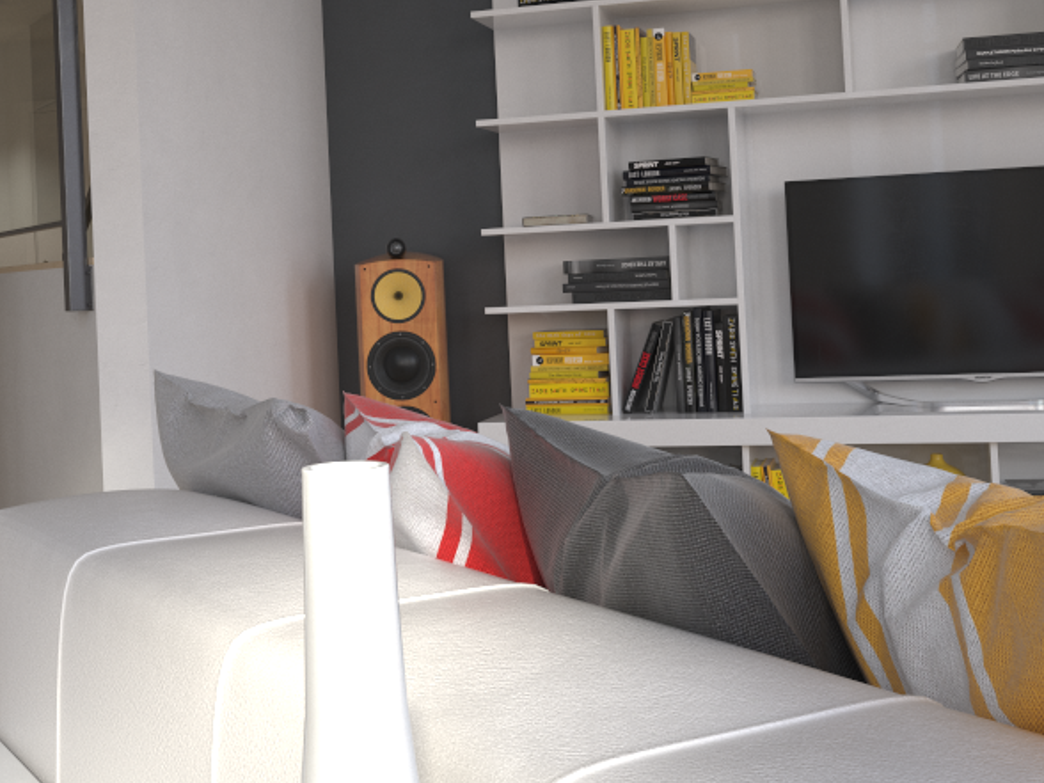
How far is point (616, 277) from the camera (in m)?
5.003
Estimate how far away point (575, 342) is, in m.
5.103
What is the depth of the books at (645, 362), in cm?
503.7
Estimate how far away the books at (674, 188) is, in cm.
500.0
